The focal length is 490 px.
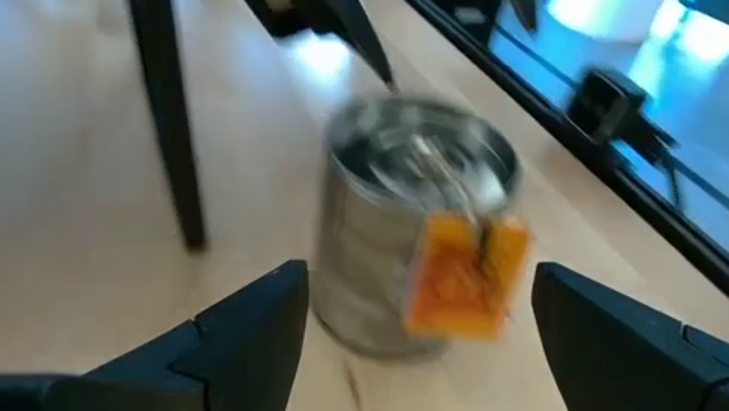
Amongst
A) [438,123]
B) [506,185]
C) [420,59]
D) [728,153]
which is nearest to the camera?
[506,185]

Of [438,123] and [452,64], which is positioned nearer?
[438,123]

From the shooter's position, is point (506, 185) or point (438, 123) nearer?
point (506, 185)

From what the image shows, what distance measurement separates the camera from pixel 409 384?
21.4 centimetres

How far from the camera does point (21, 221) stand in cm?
24.8

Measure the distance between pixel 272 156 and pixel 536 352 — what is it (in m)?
0.20

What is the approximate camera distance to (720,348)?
6.6 centimetres

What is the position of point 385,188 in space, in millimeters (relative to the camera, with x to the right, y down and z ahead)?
(8, -6, 173)

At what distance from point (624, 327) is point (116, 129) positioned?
32.1 centimetres

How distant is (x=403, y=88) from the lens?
16.33 inches

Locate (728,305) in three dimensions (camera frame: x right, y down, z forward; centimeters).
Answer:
(21.4, 5.9, 28.2)

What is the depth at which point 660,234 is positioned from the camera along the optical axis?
1.099 ft

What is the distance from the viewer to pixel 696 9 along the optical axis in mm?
3299

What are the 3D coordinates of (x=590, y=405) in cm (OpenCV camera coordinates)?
(3.9, 3.4, 8.3)

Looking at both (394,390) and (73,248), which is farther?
(73,248)

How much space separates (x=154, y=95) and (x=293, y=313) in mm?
131

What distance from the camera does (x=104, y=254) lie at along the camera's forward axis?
24.1 centimetres

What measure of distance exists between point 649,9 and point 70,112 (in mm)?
3560

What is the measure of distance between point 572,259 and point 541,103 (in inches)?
7.37

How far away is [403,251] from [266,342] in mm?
100

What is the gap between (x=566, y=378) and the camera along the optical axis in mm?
90

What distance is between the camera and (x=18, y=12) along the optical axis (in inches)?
16.32

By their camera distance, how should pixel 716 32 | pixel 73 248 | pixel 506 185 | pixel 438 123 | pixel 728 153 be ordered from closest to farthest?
pixel 506 185, pixel 438 123, pixel 73 248, pixel 728 153, pixel 716 32
